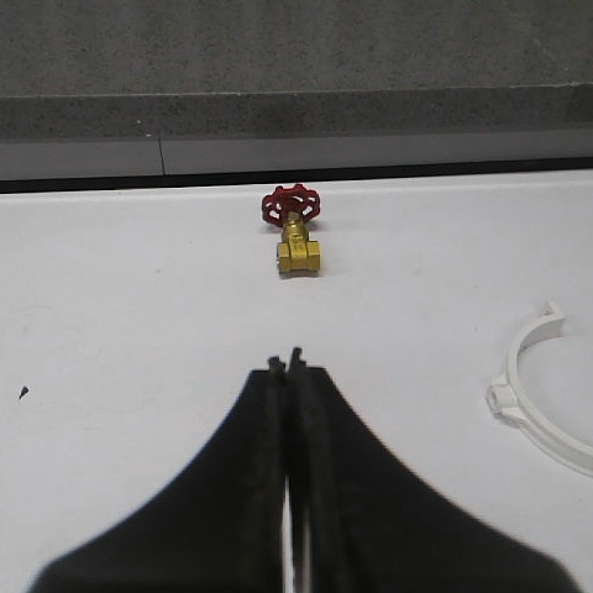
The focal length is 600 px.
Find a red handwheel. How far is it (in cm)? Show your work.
Position in the image: (300, 200)
Edge pixels: (262, 209), (319, 201)
Span in the image = √((319 - 262)² + (209 - 201)²) = 58 px
True span ≈ 4.9 cm
Depth = focal length × true span / span in the image = 600 × 4.9 / 58 = 50.7 cm
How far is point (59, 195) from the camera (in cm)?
57.5
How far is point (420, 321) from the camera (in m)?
0.46
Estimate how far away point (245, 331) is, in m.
0.45
